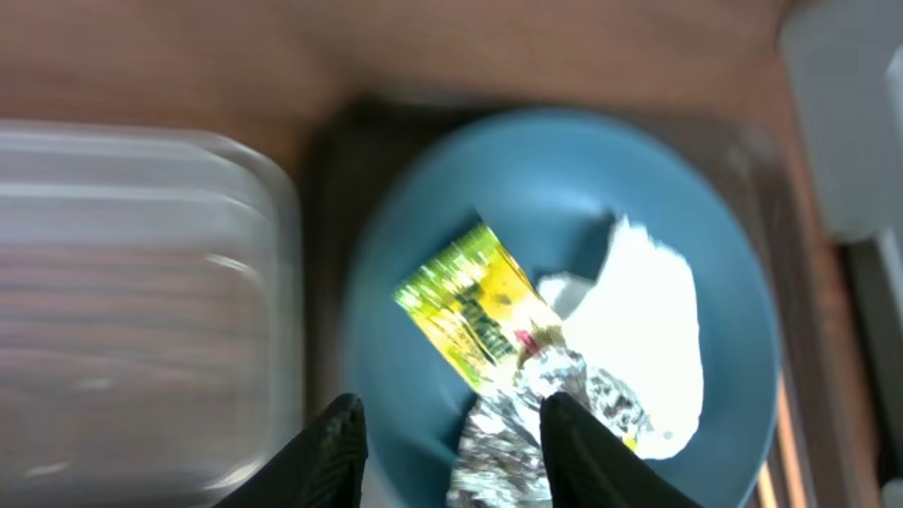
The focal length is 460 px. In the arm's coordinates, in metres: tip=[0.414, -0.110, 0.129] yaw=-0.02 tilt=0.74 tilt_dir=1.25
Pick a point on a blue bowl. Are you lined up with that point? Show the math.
Blue bowl: at (543, 168)
Where the gripper would land, going straight down: (388, 391)
Gap right in the picture ≈ 0.076 m
Gap up in the picture ≈ 0.111 m
Picture right, in the arm's axes = (cos(yaw), sin(yaw)) = (cos(-0.02), sin(-0.02)) = (1.000, -0.020)
Picture up, in the arm's axes = (-sin(yaw), cos(yaw)) = (0.020, 1.000)
Move = gap right × picture right + gap up × picture up = 0.076 × (1.000, -0.020) + 0.111 × (0.020, 1.000) = (0.078, 0.109) m
New position = tip + move = (0.414, -0.110) + (0.078, 0.109) = (0.492, -0.001) m
Length of the move = √(0.078² + 0.109²) = 0.134 m
Lined up (within 0.02 m)? 0.134 ≥ 0.02, so no
